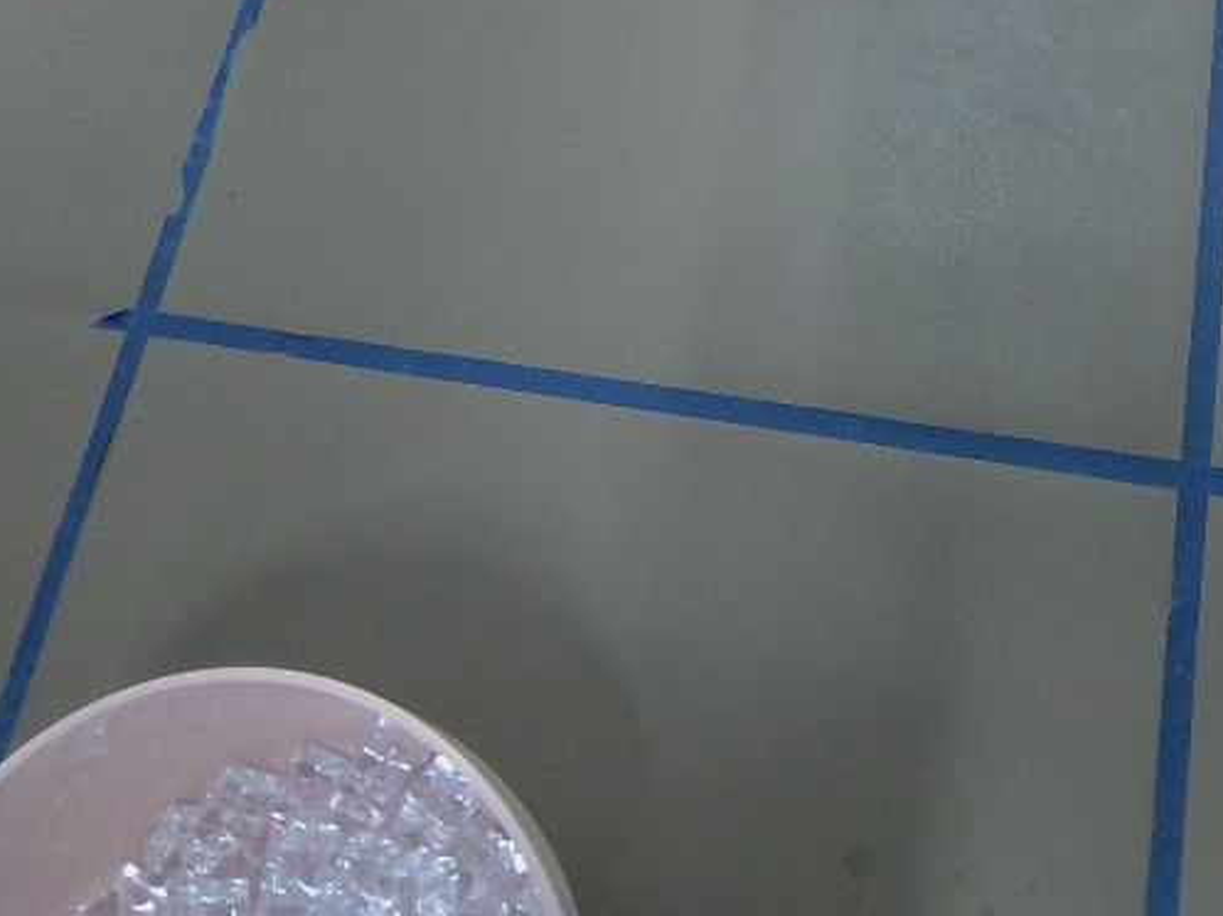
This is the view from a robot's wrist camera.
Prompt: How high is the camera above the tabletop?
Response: 40.2cm

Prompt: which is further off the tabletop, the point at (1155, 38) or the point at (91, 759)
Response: the point at (91, 759)

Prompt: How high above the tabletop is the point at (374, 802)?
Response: 3.5cm

